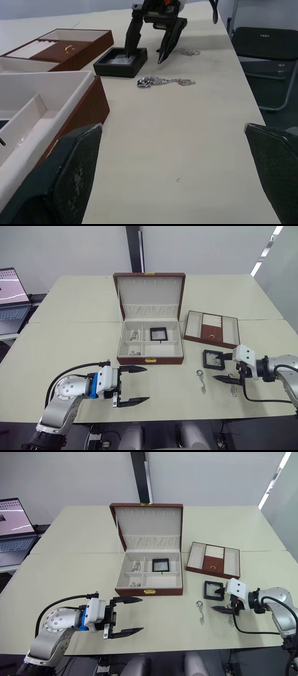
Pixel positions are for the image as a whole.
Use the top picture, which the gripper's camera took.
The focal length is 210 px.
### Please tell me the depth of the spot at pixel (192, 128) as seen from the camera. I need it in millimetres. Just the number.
214

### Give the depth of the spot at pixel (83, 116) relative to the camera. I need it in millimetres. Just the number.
197

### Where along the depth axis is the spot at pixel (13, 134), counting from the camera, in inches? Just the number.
9

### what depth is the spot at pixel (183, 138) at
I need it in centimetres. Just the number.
21

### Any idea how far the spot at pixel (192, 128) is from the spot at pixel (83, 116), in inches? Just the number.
4

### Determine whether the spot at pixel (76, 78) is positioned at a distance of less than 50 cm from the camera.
Yes.

